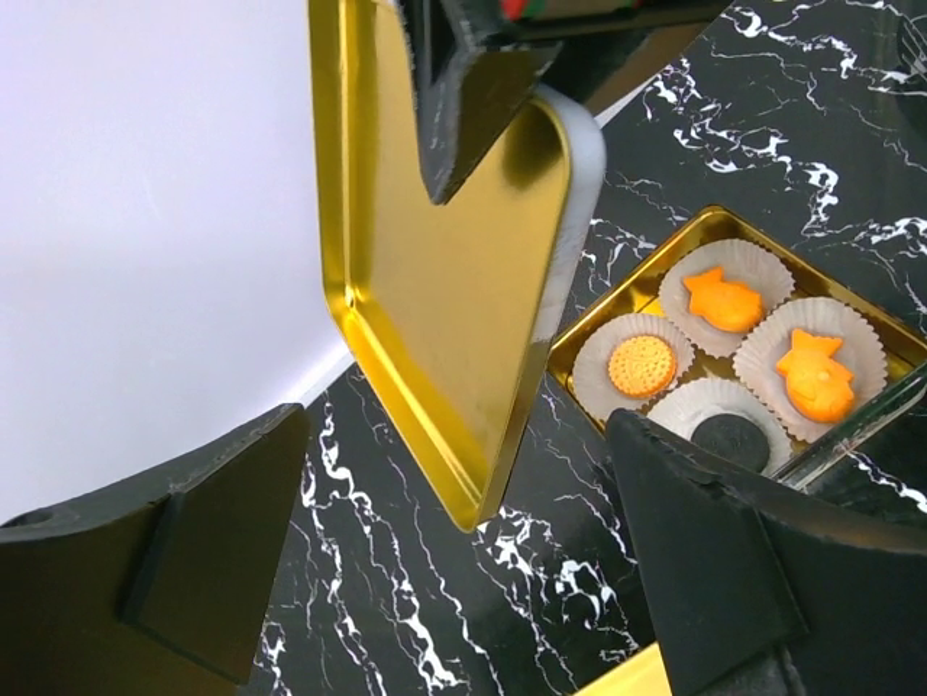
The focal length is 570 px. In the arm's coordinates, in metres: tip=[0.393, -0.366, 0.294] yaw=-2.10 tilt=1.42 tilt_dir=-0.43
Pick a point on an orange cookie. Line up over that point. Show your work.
Orange cookie: at (642, 366)
Spot straight below the gripper: (694, 575)
Error right in the image ≈ -0.007 m
Error up in the image ≈ 0.142 m
Image right, in the arm's axes = (cos(yaw), sin(yaw)) = (cos(-2.10), sin(-2.10)) = (-0.505, -0.863)
Image up, in the arm's axes = (-sin(yaw), cos(yaw)) = (0.863, -0.505)
Move = error right × image right + error up × image up = -0.007 × (-0.505, -0.863) + 0.142 × (0.863, -0.505) = (0.126, -0.066) m
New position = tip + move = (0.393, -0.366) + (0.126, -0.066) = (0.519, -0.432) m
Length of the move = √(0.126² + (-0.066)²) = 0.142 m
Already lined up (within 0.02 m)? 0.142 ≥ 0.02, so no
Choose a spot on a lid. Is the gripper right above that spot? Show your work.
Lid: at (445, 296)
Spot straight below the gripper: (694, 575)
Error right in the image ≈ -0.033 m
Error up in the image ≈ 0.079 m
Image right, in the arm's axes = (cos(yaw), sin(yaw)) = (cos(-2.10), sin(-2.10)) = (-0.505, -0.863)
Image up, in the arm's axes = (-sin(yaw), cos(yaw)) = (0.863, -0.505)
Move = error right × image right + error up × image up = -0.033 × (-0.505, -0.863) + 0.079 × (0.863, -0.505) = (0.085, -0.011) m
New position = tip + move = (0.393, -0.366) + (0.085, -0.011) = (0.478, -0.377) m
Length of the move = √(0.085² + (-0.011)²) = 0.086 m
Lined up (within 0.02 m)? 0.086 ≥ 0.02, so no
